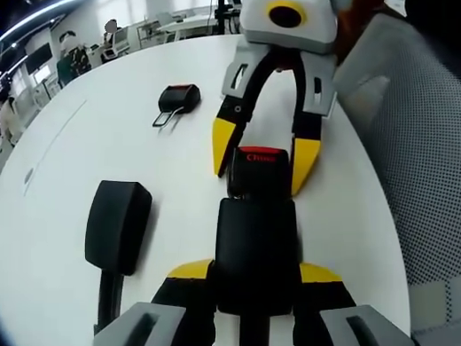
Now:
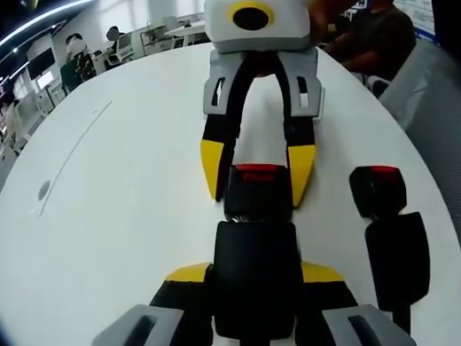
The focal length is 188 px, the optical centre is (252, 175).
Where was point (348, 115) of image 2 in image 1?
[276, 96]
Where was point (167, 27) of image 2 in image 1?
[160, 22]
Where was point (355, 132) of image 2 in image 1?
[275, 111]
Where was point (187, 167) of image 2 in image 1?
[115, 146]
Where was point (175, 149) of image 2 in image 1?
[113, 133]
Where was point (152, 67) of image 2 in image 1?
[128, 64]
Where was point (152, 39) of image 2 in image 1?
[148, 33]
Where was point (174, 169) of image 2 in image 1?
[106, 149]
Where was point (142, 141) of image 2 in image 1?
[96, 128]
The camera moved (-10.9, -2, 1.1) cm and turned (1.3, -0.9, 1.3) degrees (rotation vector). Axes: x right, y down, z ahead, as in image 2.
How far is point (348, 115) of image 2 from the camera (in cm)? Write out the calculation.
Match in image 1: (276, 96)
Lens distortion: too large to triangulate
Depth by eye ~ 24.7 cm
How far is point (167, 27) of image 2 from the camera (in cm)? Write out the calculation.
Match in image 1: (160, 22)
Lens distortion: too large to triangulate
Depth by eye ~ 161.3 cm
